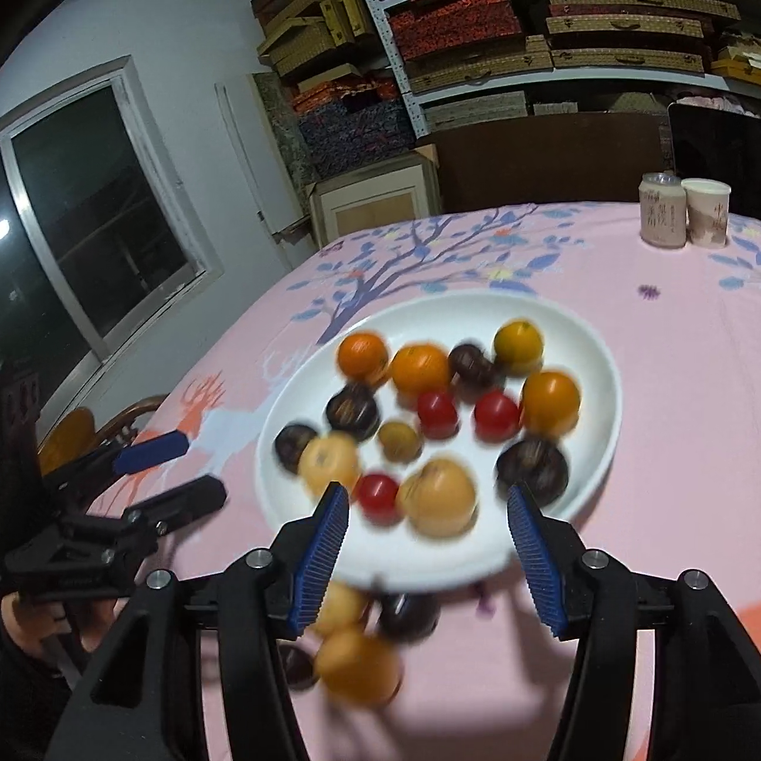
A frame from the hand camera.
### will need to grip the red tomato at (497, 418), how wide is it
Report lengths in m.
About 0.029 metres.

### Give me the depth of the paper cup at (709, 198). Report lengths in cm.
About 29.2 centimetres.

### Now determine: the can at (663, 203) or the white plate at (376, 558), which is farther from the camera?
The can.

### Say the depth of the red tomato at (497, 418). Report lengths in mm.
About 218 millimetres.

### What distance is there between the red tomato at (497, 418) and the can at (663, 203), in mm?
About 364 millimetres.

